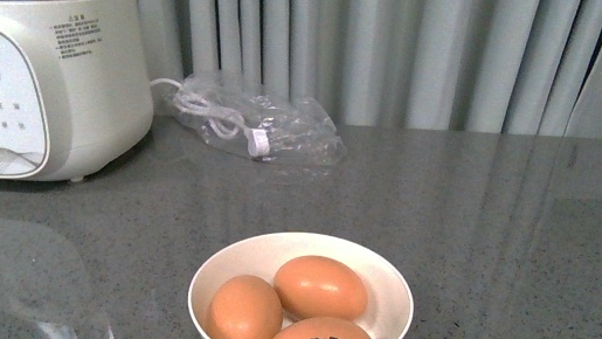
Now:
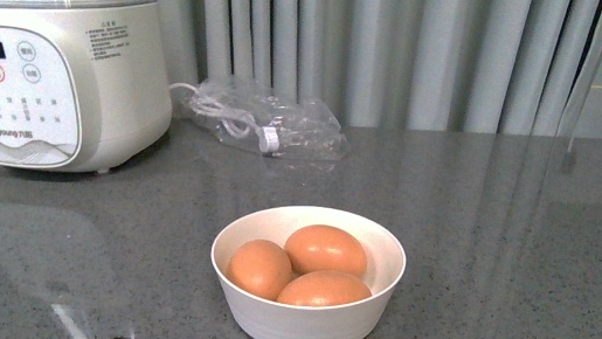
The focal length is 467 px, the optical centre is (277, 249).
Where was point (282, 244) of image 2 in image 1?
[270, 279]
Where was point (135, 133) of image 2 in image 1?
[110, 138]
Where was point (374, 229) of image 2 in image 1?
[376, 262]
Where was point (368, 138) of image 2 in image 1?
[365, 139]
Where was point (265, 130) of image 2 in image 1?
[255, 132]
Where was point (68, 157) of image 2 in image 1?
[35, 166]
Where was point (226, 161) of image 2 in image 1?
[212, 167]
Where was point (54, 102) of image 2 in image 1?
[16, 106]
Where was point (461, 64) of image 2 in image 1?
[464, 60]
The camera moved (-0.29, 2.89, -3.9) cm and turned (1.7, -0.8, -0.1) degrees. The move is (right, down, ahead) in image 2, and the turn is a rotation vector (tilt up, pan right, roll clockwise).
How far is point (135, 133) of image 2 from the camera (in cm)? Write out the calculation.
Same point in image 1: (110, 138)
Lens distortion: small
Corrected for the turn = (110, 138) rotated by (-1.7, 0.8, 0.1) degrees = (119, 153)
Disparity in y = 153 - 133 = 20 px
Pixels from centre = 153 - 249 = -96 px
Depth = (focal length * move down - pixels from centre * move ahead) / disparity = (467 * 2.89 - (-96) * (-3.9)) / 20 = (1349.63 - 374.4) / 20 = 975.23 / 20 = 48.8 cm
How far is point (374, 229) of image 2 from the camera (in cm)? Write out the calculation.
Same point in image 1: (376, 262)
Lens distortion: small
Corrected for the turn = (376, 262) rotated by (-1.7, 0.8, 0.1) degrees = (383, 276)
Disparity in y = 276 - 229 = 47 px
Pixels from centre = 276 - 249 = 27 px
Depth = (focal length * move down - pixels from centre * move ahead) / disparity = (467 * 2.89 - 27 * (-3.9)) / 47 = (1349.63 - (-105.3)) / 47 = 1454.93 / 47 = 31.0 cm
